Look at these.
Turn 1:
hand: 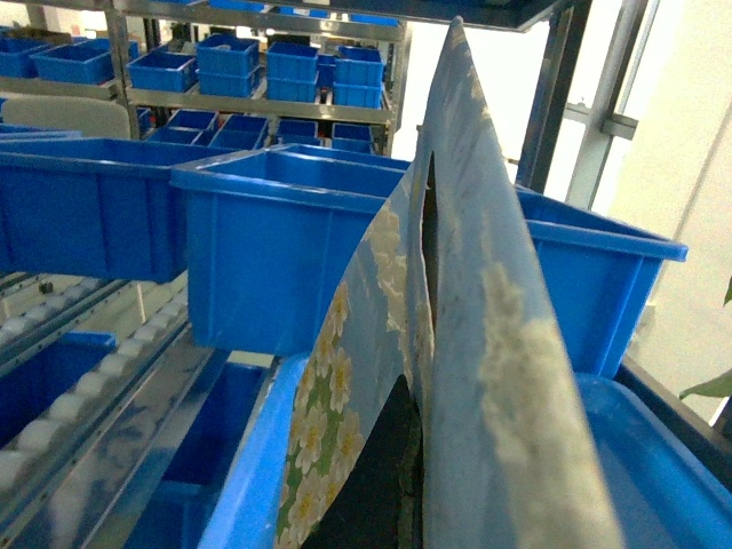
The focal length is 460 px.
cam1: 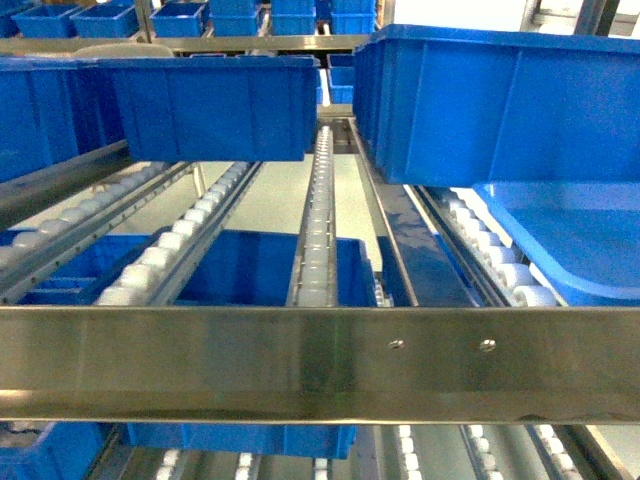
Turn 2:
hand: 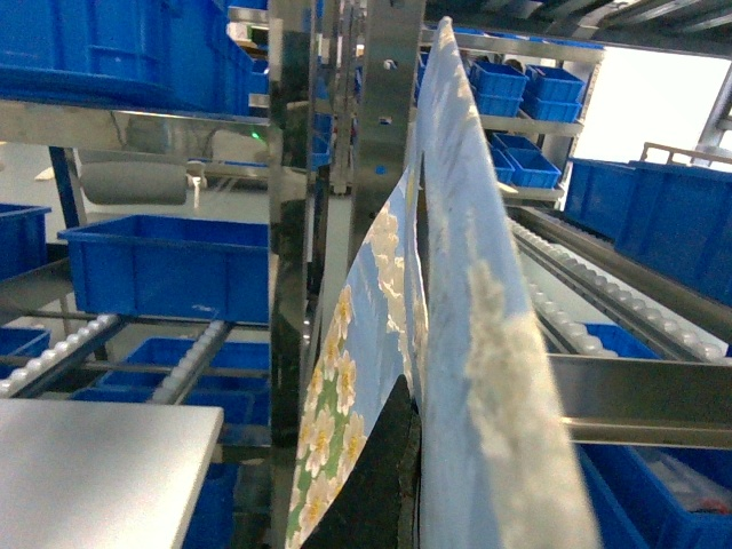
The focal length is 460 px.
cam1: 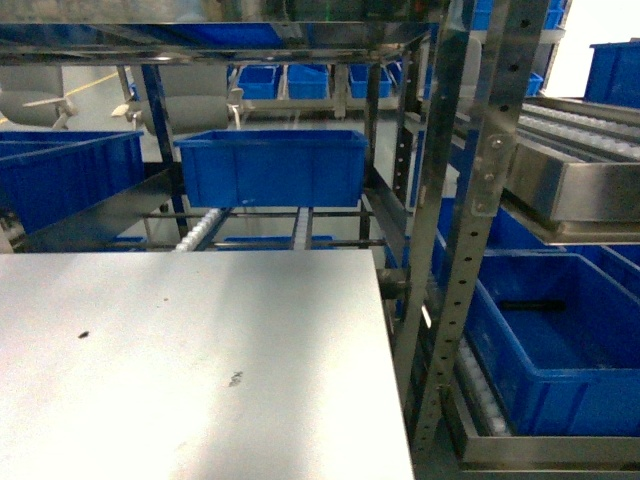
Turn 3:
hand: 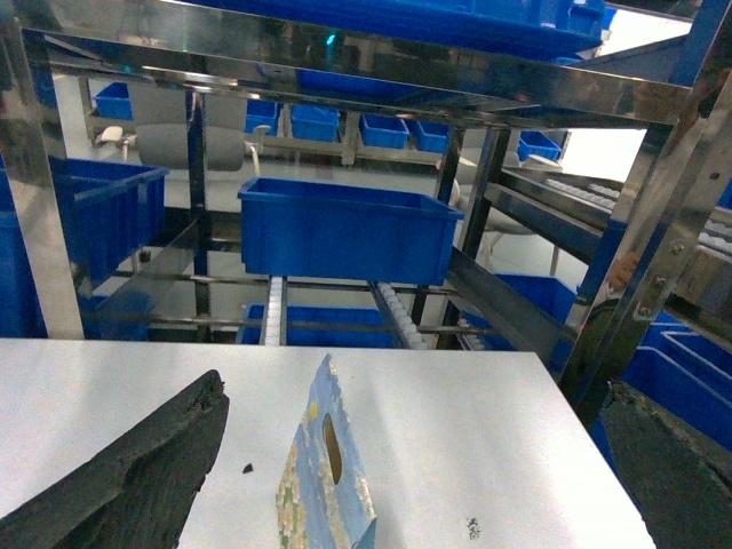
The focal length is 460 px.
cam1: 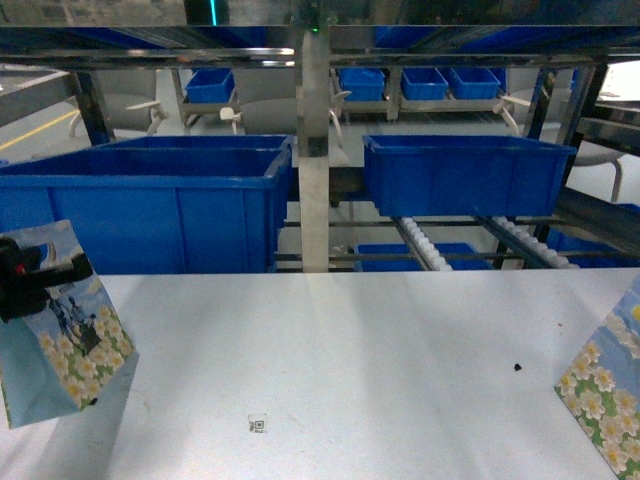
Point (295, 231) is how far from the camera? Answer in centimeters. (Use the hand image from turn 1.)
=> ~38.9 cm
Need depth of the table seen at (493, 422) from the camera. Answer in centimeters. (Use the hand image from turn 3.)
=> ~49.3 cm
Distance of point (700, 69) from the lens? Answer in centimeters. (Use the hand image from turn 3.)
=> ~46.4 cm
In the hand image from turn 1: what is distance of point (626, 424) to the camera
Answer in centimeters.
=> ~44.1 cm
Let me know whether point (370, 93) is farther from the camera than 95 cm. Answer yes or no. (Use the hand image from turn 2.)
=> No
